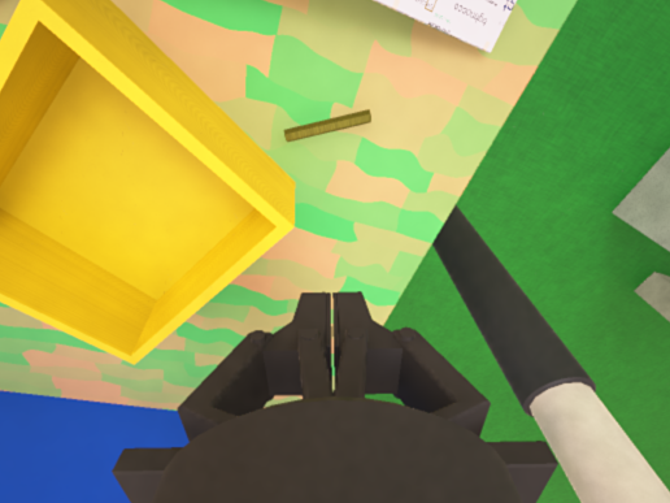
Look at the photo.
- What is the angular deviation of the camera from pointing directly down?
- Roughly 34°
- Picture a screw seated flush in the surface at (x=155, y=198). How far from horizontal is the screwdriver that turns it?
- Roughly 90°
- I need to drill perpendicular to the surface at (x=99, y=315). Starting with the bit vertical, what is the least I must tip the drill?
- Roughly 90°
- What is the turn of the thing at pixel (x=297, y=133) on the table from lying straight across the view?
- Roughly 11°
